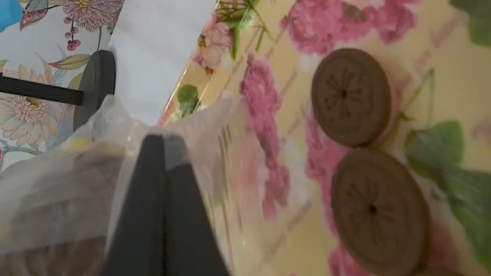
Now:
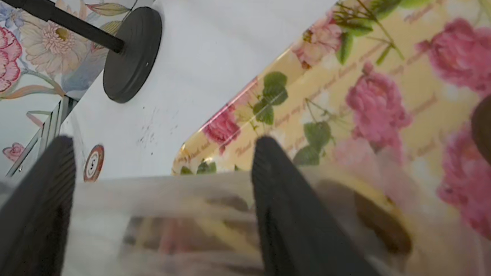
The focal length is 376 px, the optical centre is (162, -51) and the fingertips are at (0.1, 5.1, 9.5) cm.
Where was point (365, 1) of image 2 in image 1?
out of view
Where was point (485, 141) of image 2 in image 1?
[320, 111]
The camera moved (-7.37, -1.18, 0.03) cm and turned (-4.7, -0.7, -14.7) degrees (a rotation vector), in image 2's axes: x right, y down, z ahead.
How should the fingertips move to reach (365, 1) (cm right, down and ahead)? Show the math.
Same point in image 1: out of view, so can't triangulate
Depth ≈ 21.3 cm
Right of the camera = (x - centre x) × depth / focal length = (365 - 162) × 21.3 / 376 = 11.5 cm
Down from the camera = (y - centre y) × depth / focal length = (1 - (-51)) × 21.3 / 376 = 2.9 cm
Offset = (right, down, depth) - fingertips = (11.5, 2.9, 21.3) - (0.1, 5.1, 9.5) = (11.4, -2.2, 11.8) cm
Between the fingers? no
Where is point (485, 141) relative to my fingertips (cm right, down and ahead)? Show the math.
Same point in image 1: (320, 111)
Lens distortion: small
Corrected for the turn = (320, 111) rotated by (4.7, 0.7, 14.7) degrees = (279, 110)
Parallax in x = 279 - 485 = -206 px
Pixels from centre = 279 - 162 = 117 px
Depth = (focal length × move right - pixels from centre × move ahead) / parallax = (376 × (-7.37) - 117 × 0.03) / (-206) = (-2771.12 - 3.51) / (-206) = -2774.63 / (-206) = 13.5 cm
Right of the camera ≈ 11.6 cm
Down from the camera ≈ 6.4 cm
Offset = (right, down, depth) - fingertips = (11.6, 6.4, 13.5) - (0.1, 5.1, 9.5) = (11.5, 1.3, 4.0) cm
Between the fingers? no
